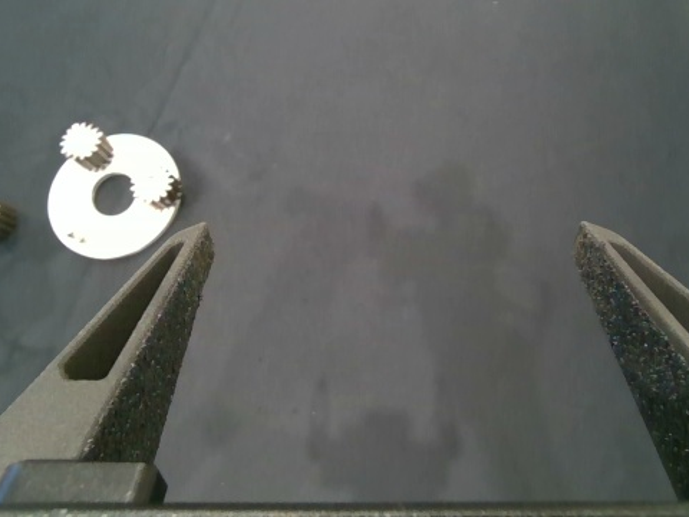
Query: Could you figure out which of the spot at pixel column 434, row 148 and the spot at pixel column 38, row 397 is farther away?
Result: The spot at pixel column 434, row 148
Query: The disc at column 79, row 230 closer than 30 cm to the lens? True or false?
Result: False
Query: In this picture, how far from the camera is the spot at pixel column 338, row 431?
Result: 42.0 cm
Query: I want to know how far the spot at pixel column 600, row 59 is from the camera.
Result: 50.8 cm
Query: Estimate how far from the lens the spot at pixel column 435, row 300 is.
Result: 44.7 cm
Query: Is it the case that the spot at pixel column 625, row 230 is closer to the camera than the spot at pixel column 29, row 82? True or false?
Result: True
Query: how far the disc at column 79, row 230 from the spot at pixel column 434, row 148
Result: 37.9 cm
